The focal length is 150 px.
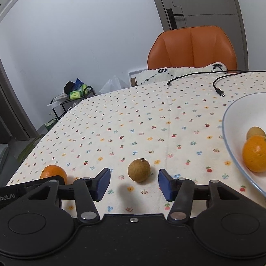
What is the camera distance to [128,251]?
38 millimetres

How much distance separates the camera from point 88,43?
4.844 ft

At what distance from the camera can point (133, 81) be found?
1.574 metres

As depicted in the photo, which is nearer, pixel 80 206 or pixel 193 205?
pixel 80 206

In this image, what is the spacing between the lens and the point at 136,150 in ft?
0.712

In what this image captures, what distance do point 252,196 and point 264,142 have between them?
54 millimetres

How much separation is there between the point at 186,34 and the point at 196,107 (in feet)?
2.094

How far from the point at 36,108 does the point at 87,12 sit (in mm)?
1760

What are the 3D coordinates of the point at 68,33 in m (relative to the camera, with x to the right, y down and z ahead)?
(-0.769, -1.179, 1.419)

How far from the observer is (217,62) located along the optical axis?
1.819 ft

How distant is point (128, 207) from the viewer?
14.7 centimetres

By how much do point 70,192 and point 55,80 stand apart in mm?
2186

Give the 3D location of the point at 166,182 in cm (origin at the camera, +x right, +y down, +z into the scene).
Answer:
(2.3, 3.5, 10.2)

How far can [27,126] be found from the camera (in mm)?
2214

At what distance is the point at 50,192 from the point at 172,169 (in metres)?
0.135

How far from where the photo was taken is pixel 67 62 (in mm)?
1655

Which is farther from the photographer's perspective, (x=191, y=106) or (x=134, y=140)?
(x=191, y=106)

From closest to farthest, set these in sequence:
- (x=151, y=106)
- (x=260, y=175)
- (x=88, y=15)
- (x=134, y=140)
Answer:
(x=260, y=175), (x=134, y=140), (x=151, y=106), (x=88, y=15)

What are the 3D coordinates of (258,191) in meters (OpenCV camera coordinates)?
(0.125, 0.058, 0.105)

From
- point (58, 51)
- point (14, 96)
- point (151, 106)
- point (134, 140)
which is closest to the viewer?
point (134, 140)

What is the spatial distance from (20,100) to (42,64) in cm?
79.5

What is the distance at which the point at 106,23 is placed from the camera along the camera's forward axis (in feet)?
4.266

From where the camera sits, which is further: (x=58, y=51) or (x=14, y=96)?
(x=14, y=96)
